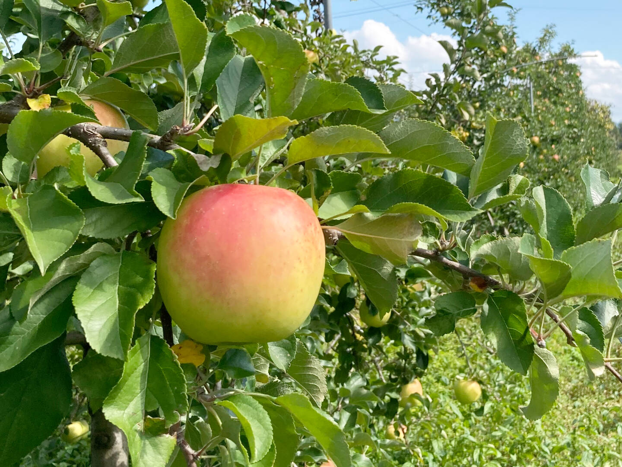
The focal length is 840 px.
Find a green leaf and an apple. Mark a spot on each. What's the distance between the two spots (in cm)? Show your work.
Green leaf: pixel (418, 195), depth ≈ 48.7 cm
Apple: pixel (241, 263), depth ≈ 41.3 cm
Gap in the image plane ≈ 10.4 cm
Depth gap = 48.7 - 41.3 = 7.4 cm
Straight-line distance = √(gap in the image plane² + depth gap²) = √(10.4² + 7.4²) = 12.8 cm
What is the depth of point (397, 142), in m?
0.489
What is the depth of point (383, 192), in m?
0.494
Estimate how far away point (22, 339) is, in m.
0.396
